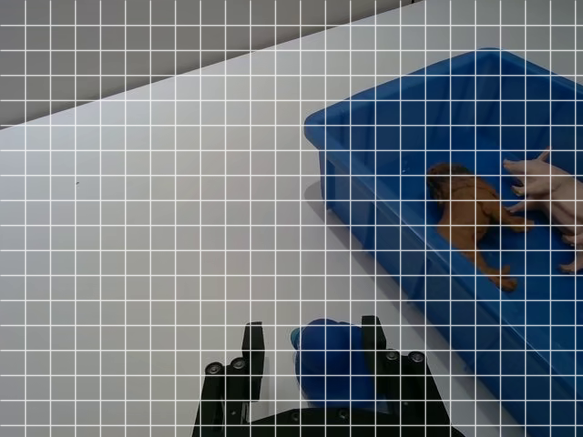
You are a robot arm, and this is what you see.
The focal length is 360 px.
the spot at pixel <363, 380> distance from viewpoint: 5.9 in
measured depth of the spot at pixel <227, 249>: 9.8 in
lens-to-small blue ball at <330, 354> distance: 5.8 in
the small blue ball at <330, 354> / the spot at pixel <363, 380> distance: 0.8 in
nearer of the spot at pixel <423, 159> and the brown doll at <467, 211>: The brown doll at <467, 211>
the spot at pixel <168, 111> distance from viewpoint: 13.8 in
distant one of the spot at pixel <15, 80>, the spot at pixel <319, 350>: The spot at pixel <15, 80>
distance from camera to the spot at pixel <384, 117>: 10.0 in
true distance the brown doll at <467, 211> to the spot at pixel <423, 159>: 3.3 in
